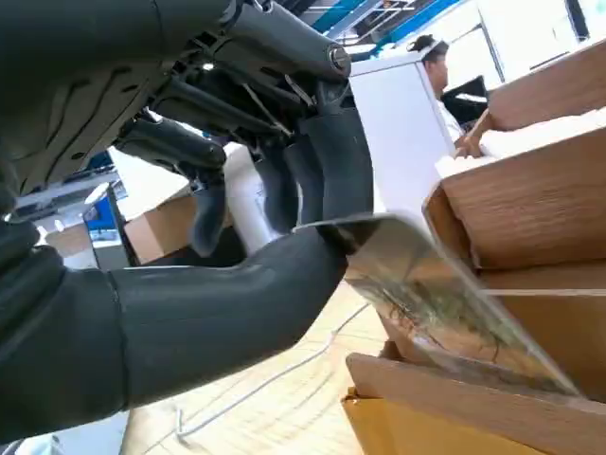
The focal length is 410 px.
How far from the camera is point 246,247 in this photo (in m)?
1.09

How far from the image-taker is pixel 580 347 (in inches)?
4.01

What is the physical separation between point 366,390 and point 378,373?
1.4 centimetres

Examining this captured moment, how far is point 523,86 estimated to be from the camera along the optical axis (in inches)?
7.96

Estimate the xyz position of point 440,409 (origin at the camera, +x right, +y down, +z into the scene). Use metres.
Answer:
(0.041, 0.054, 0.117)

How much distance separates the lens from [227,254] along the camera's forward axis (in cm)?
105.9

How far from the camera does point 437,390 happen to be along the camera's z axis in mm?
115

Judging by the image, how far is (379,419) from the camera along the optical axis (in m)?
0.15

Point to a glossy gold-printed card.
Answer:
[444, 303]

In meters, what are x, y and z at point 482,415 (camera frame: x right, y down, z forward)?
(0.048, 0.050, 0.104)

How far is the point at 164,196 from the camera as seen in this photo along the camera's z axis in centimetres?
97.6

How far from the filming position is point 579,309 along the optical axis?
3.86 inches
